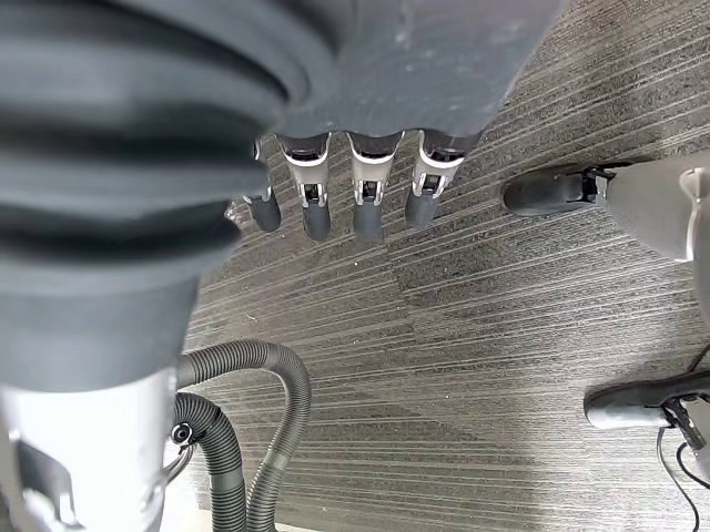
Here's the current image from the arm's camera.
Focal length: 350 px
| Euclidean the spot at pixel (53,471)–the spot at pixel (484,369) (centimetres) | 64.5 |
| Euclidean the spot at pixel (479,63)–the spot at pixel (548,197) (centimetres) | 50.0 |
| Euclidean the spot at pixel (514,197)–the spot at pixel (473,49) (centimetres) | 51.8 |
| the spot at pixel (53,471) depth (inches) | 2.6 |
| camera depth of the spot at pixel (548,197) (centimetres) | 48.6 |
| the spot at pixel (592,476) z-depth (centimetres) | 58.3 |
